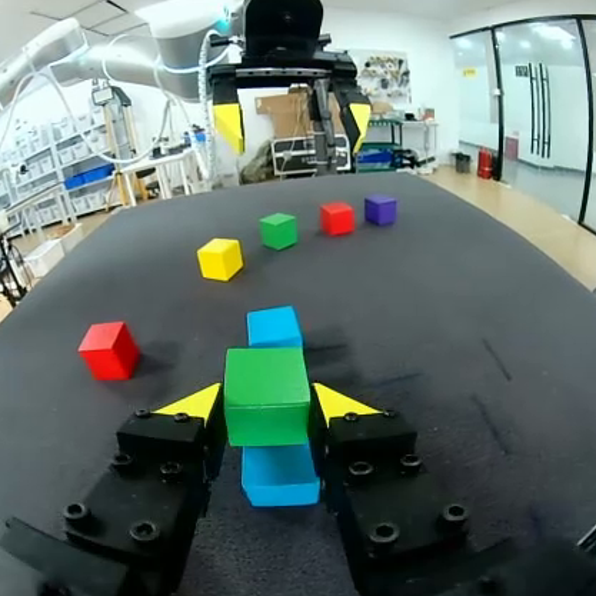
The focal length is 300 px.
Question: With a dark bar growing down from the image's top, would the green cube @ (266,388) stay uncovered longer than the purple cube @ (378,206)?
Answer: Yes

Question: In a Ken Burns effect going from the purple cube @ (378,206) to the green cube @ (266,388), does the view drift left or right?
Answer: Left

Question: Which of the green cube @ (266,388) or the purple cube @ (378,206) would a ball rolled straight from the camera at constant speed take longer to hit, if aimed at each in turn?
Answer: The purple cube

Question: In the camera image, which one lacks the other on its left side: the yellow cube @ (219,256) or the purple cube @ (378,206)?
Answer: The yellow cube

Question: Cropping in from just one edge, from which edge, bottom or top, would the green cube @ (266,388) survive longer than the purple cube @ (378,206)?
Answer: Top

